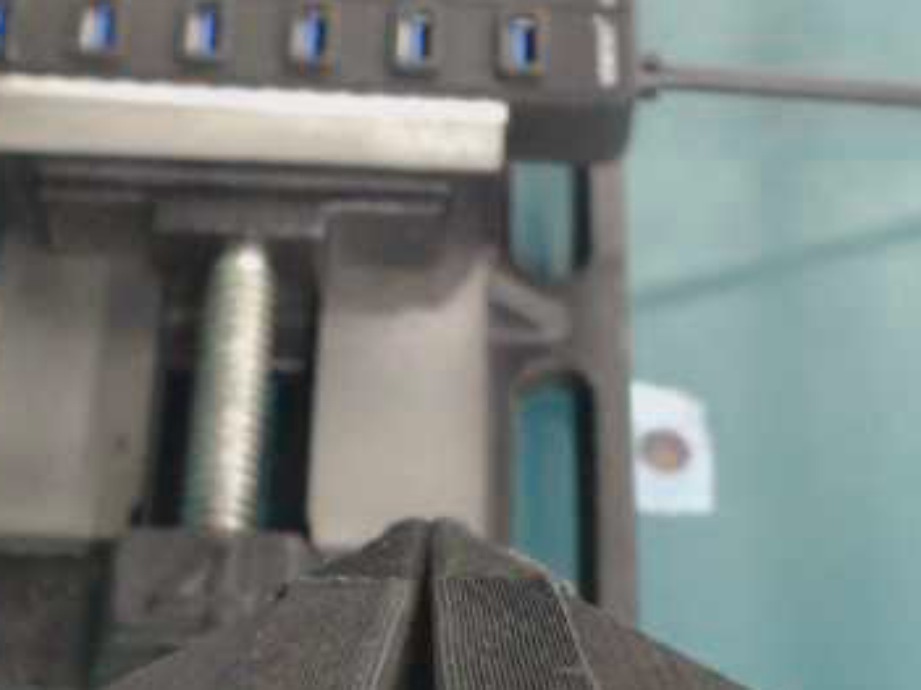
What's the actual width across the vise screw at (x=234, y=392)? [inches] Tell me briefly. The physical width of the vise screw at (x=234, y=392) comes out to 0.5 in.
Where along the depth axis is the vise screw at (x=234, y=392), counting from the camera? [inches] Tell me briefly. The camera is separated from the vise screw at (x=234, y=392) by 11.6 in.
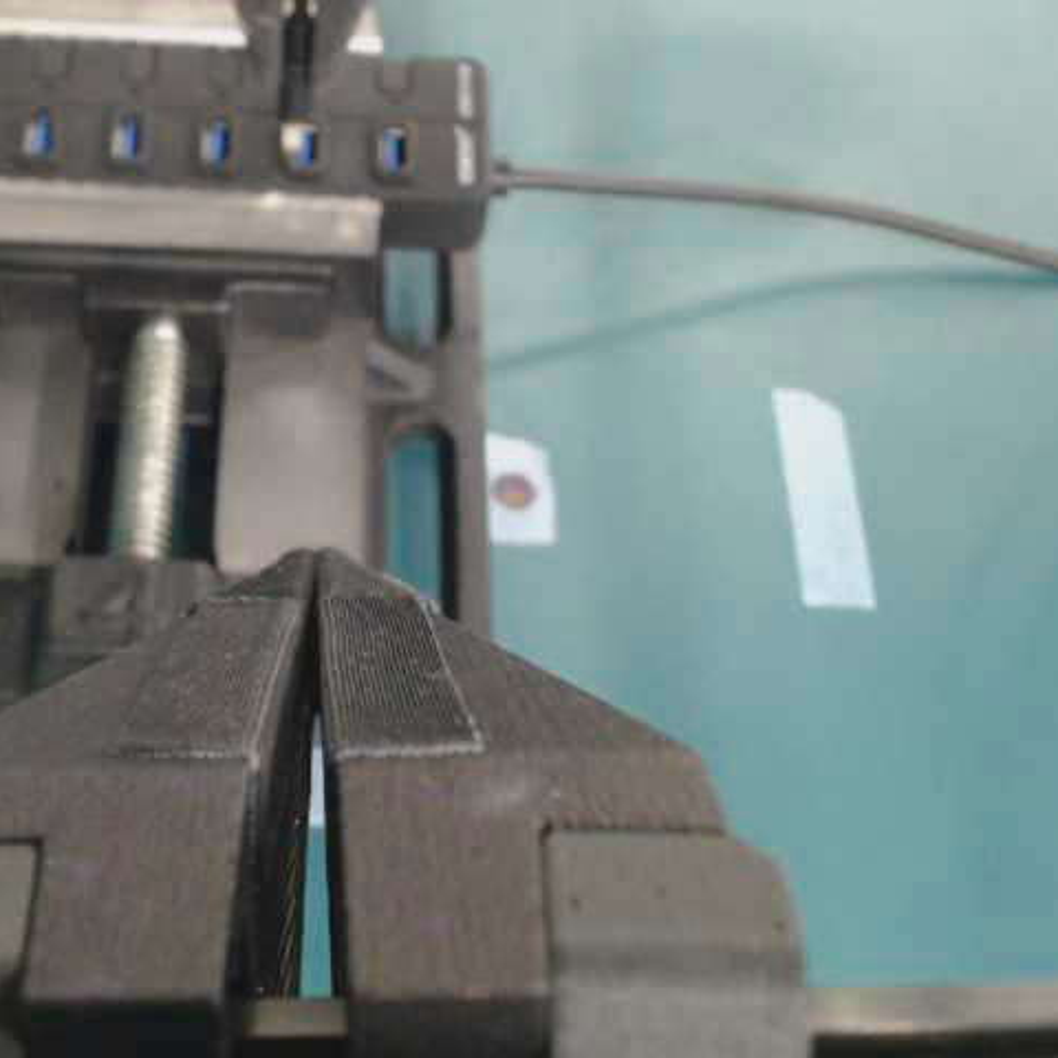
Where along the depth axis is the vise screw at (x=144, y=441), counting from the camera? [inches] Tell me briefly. The camera is separated from the vise screw at (x=144, y=441) by 11.5 in.
